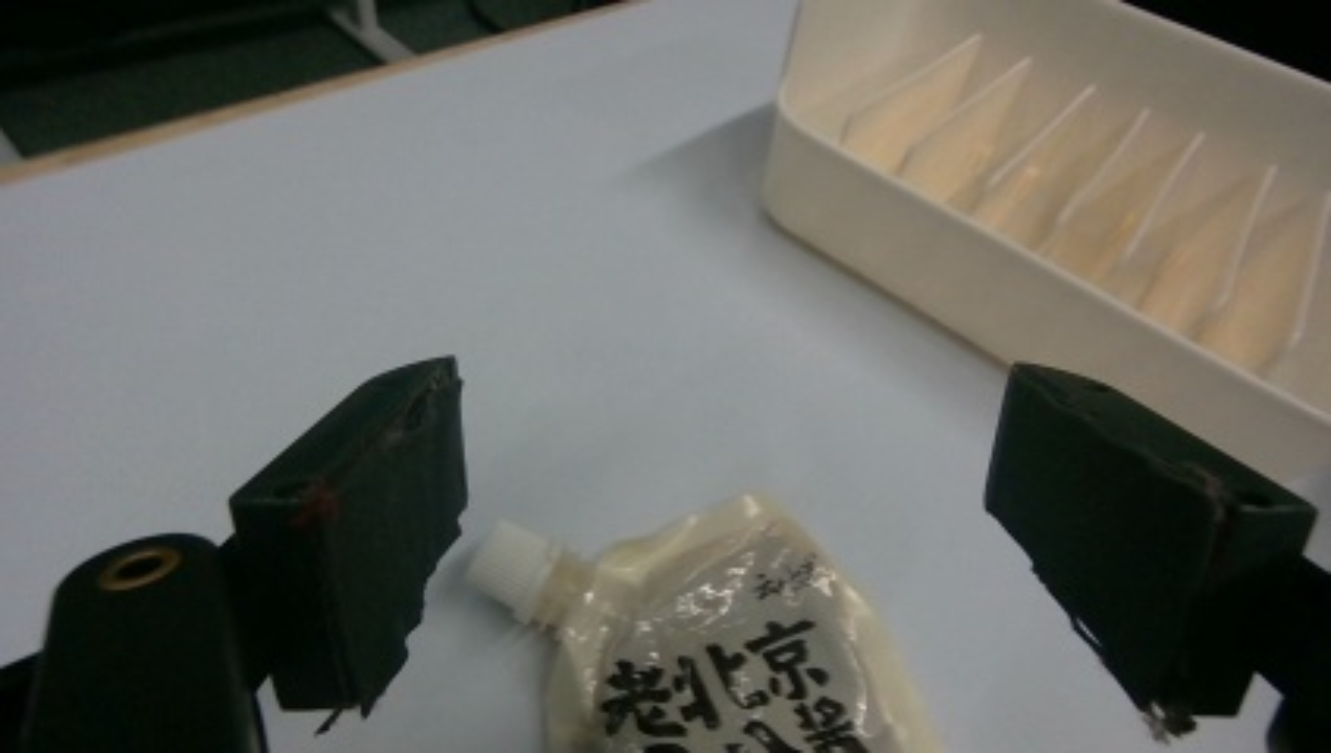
<question>If I want to set a napkin beside the packet near (726, 657) on the side away from the white cap near (516, 560), which side of the packet near (726, 657) is that in the image, left or right?</question>
<answer>Right</answer>
<question>If someone meant to list the white cap near (516, 560) and the packet near (726, 657) from left to right but mistakenly went right to left, which would they name first, the packet near (726, 657) or the white cap near (516, 560)?</question>
<answer>The packet</answer>
